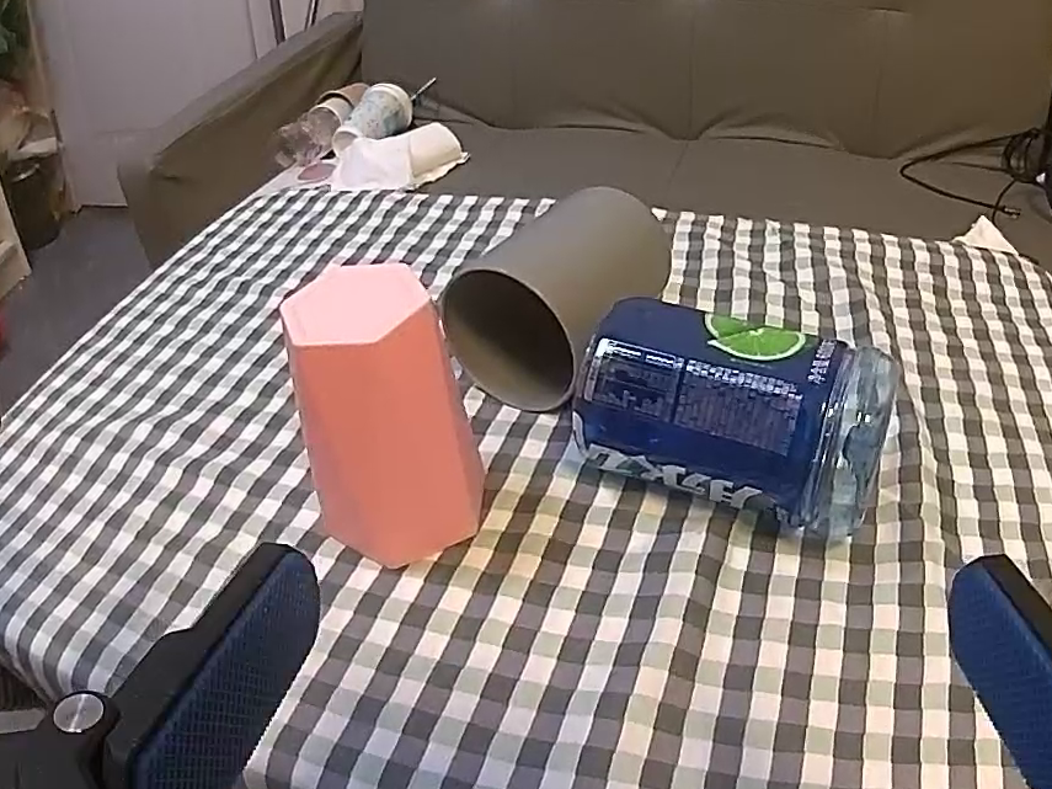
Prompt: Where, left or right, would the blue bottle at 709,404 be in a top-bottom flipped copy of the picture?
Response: right

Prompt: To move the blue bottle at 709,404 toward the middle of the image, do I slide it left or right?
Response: left

